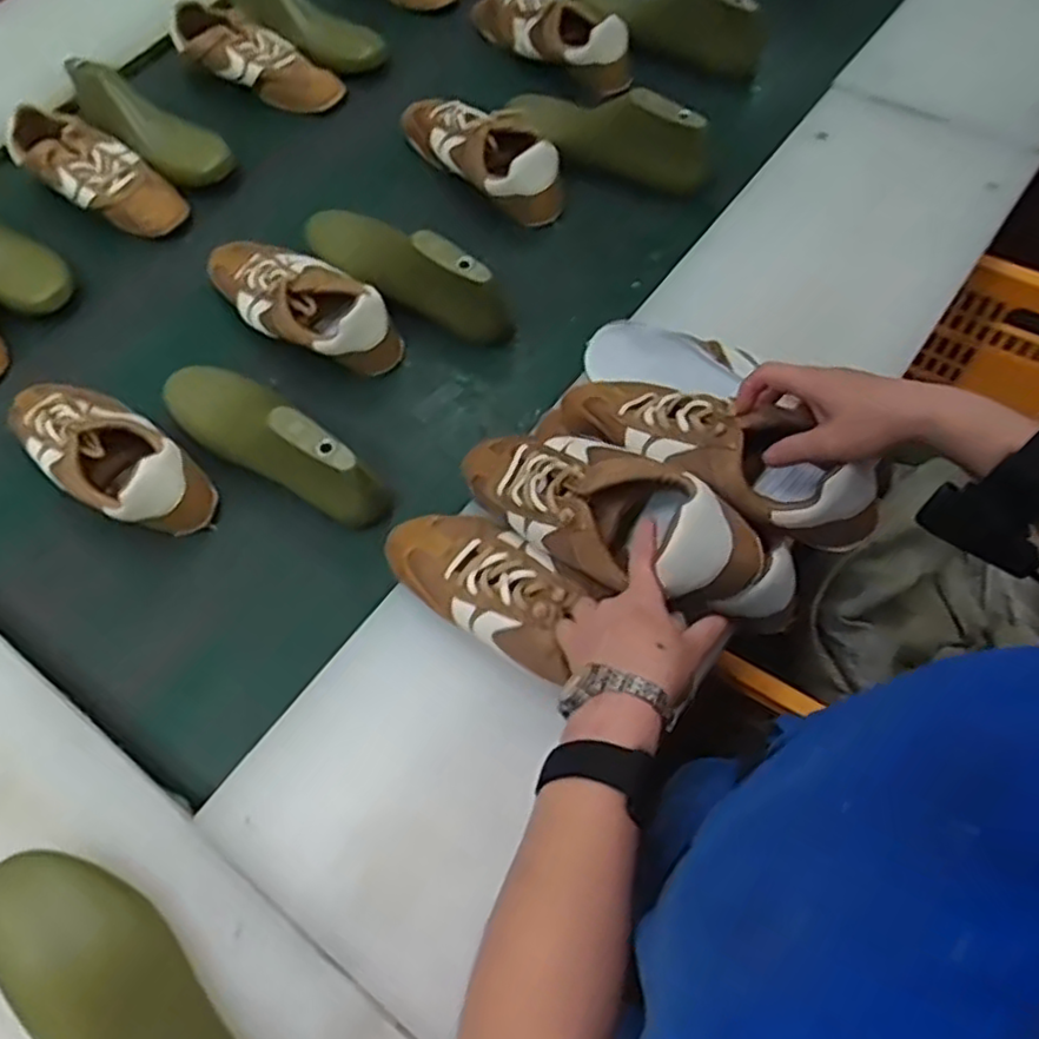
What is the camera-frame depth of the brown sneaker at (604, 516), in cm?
58.2
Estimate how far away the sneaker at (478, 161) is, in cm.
93.0
